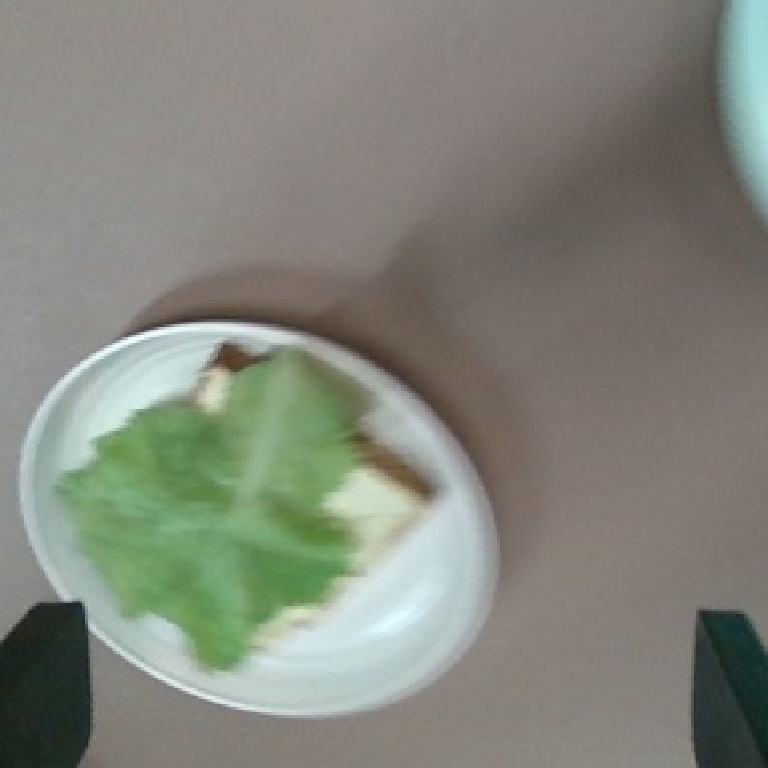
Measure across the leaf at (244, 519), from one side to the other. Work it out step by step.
Physical span ~ 10.1 cm
Edge pixels: (165, 406), (303, 604)
Apparent span = sqrt((303 - 165)**2 + (604 - 406)**2) = 241 px
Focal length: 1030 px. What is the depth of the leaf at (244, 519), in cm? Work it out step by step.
Depth = focal length * physical span / apparent span = 1030 * 10.1 / 241 = 43.2 cm
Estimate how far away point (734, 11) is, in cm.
31.8
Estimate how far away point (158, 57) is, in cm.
37.8
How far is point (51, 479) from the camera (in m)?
0.437
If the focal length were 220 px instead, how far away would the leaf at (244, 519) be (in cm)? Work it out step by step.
Depth = focal length * physical span / apparent span = 220 * 10.1 / 241 = 9.2 cm
